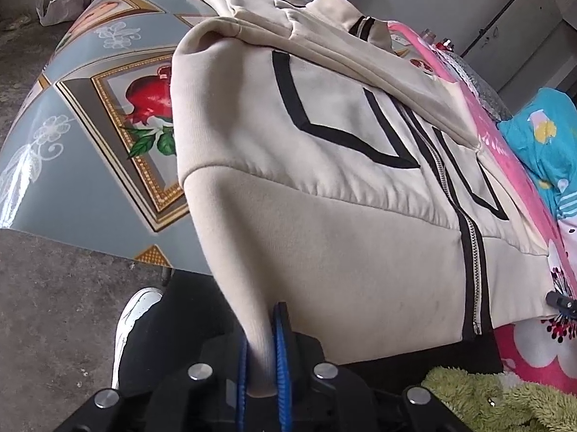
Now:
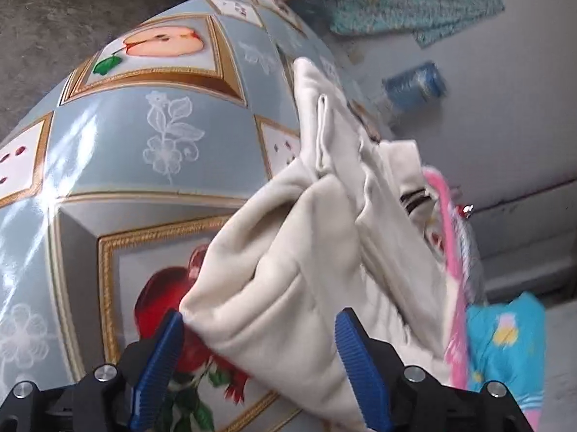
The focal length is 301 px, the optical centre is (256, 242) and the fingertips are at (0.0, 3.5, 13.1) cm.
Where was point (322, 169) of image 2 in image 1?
[239, 14]
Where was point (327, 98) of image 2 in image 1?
out of view
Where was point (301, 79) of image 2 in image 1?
out of view
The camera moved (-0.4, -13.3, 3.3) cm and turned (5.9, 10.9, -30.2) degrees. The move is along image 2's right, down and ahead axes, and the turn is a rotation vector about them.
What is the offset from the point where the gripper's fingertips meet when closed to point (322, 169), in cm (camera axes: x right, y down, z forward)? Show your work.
Same point in image 1: (239, 14)
Lens distortion: too large to triangulate
Depth by eye ≈ 21.4 cm
Right of the camera ≈ 4.9 cm
Down from the camera ≈ -5.4 cm
Offset = (right, down, depth) - fingertips = (4.9, -5.4, 21.4) - (0.0, 3.5, 13.1) = (4.9, -8.9, 8.3) cm
Between the fingers? no
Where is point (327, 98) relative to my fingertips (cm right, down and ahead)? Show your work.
Same point in image 1: out of view, so can't triangulate
Depth by eye ≈ 26.9 cm
Right of the camera ≈ 7.1 cm
Down from the camera ≈ -14.3 cm
Offset = (right, down, depth) - fingertips = (7.1, -14.3, 26.9) - (0.0, 3.5, 13.1) = (7.1, -17.8, 13.8) cm
Between the fingers? no
